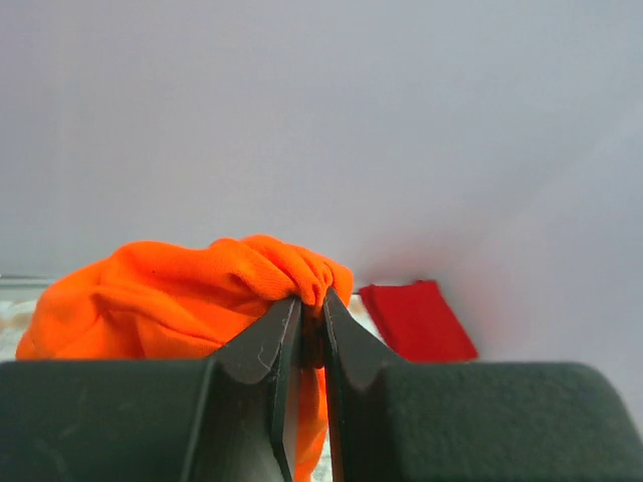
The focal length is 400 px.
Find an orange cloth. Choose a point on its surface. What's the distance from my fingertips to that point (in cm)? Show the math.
Where the fingertips would meet: pixel (309, 292), depth ≈ 14.9 cm
Orange cloth: pixel (159, 300), depth ≈ 12.9 cm
Ahead = object depth - fingertip depth = 12.9 - 14.9 = -2.0 cm
Right of the fingertips ≈ -4.9 cm
Down from the fingertips ≈ 0.0 cm
Total distance = √(ahead² + right² + down²) = √((-2.0)² + (-4.9)² + 0.0²) = 5.3 cm
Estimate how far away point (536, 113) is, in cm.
61.7
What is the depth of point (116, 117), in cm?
43.7
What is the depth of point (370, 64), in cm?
47.3
